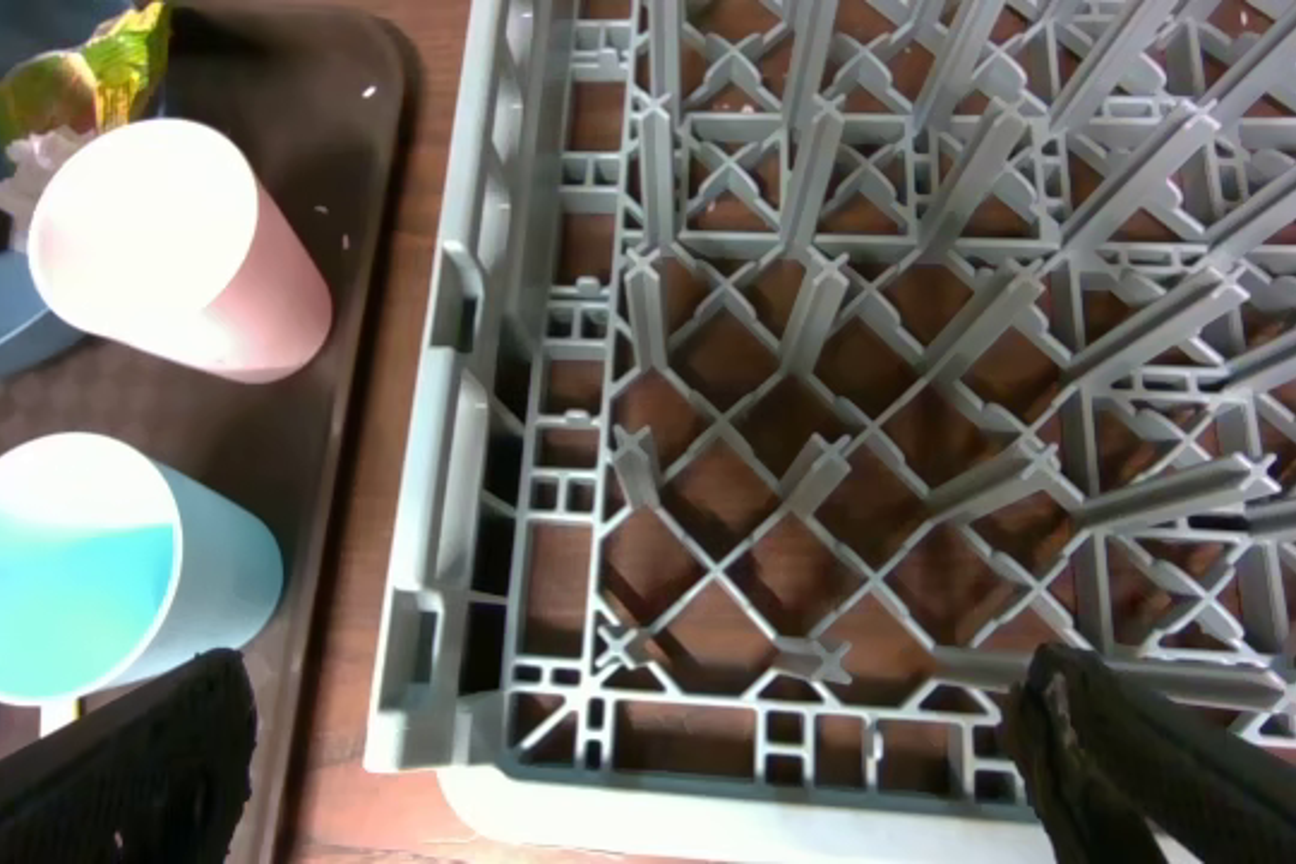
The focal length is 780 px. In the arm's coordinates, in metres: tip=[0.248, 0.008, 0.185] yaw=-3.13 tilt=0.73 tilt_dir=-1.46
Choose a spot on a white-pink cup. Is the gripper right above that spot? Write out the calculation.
White-pink cup: pixel (174, 265)
Spot straight below the gripper: (666, 685)
Gap right in the picture ≈ -0.166 m
Gap up in the picture ≈ 0.136 m
Picture right, in the arm's axes = (cos(yaw), sin(yaw)) = (cos(-3.13), sin(-3.13)) = (-1.000, -0.012)
Picture up, in the arm's axes = (-sin(yaw), cos(yaw)) = (0.012, -1.000)
Move = gap right × picture right + gap up × picture up = -0.166 × (-1.000, -0.012) + 0.136 × (0.012, -1.000) = (0.168, -0.134) m
New position = tip + move = (0.248, 0.008) + (0.168, -0.134) = (0.416, -0.126) m
Distance to move = √(0.168² + (-0.134)²) = 0.215 m
Lined up (within 0.02 m)? 0.215 ≥ 0.02, so no
